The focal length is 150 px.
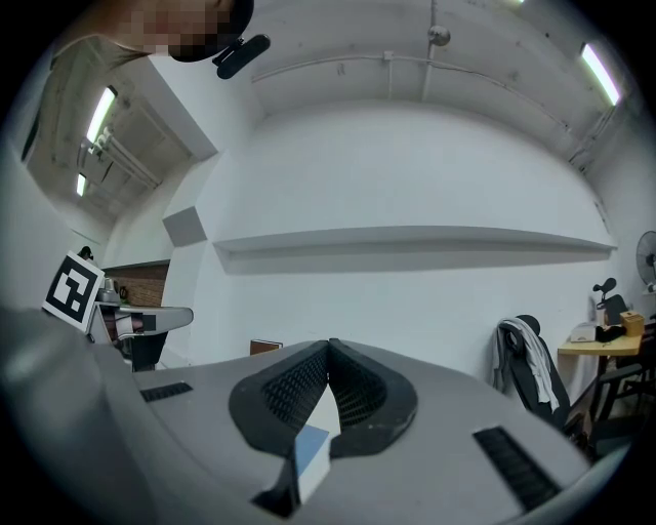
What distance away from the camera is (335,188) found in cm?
70.7

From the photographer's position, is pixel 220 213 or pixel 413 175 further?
pixel 220 213

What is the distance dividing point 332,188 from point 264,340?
0.809 meters

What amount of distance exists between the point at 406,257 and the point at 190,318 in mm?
785

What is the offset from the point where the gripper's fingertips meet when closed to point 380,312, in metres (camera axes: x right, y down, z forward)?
(0.234, 0.162, 0.538)

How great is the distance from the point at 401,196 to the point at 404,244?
0.233 meters

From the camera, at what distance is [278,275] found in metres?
0.782

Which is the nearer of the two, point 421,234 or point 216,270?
point 421,234

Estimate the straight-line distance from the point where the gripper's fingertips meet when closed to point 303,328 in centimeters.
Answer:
63.0

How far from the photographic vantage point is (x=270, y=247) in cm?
82.2

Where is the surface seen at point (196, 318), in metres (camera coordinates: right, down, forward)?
(-0.665, 0.276, 0.611)

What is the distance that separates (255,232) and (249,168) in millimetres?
586

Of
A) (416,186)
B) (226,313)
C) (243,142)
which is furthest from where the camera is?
(243,142)

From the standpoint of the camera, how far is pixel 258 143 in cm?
103.9

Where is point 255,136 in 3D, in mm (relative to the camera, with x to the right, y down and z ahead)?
(-669, -1156, 1105)

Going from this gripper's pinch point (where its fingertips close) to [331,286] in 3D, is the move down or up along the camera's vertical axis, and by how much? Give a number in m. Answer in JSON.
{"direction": "down", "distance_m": 0.057}

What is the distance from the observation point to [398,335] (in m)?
0.599

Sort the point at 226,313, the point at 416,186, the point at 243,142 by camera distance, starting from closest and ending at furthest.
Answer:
the point at 416,186
the point at 226,313
the point at 243,142

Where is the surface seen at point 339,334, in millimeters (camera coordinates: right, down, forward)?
(47, 314, 643)

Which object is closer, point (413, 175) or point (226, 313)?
point (413, 175)

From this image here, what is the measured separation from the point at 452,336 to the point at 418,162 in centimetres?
89.4

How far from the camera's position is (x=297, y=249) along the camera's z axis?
80.9cm

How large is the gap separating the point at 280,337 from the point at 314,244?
48.8 cm

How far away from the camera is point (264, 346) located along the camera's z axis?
628 millimetres

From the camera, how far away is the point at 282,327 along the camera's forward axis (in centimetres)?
69.2

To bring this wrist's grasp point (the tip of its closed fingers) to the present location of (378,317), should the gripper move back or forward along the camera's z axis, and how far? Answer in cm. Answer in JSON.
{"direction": "forward", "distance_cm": 53.3}

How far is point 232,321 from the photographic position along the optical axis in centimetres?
74.1
